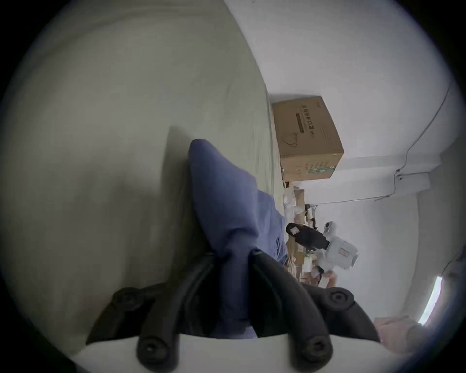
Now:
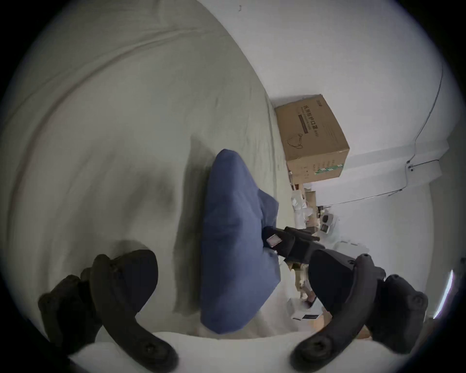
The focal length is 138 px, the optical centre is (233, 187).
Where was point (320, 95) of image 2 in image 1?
[320, 97]
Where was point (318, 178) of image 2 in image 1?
[310, 177]
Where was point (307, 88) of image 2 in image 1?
[307, 88]
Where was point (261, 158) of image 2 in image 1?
[262, 153]
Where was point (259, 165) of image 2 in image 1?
[261, 159]
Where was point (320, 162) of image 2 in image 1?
[313, 162]
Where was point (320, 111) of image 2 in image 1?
[318, 112]
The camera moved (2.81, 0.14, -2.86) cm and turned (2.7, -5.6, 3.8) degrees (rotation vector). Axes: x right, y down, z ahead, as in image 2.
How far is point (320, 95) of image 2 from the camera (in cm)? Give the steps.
Same point in image 1: (320, 97)
Lens distortion: too large to triangulate
Estimated depth ≈ 90.8 cm
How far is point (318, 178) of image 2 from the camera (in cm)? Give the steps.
Same point in image 1: (310, 177)
Lens distortion: too large to triangulate
Estimated depth ≈ 116.0 cm
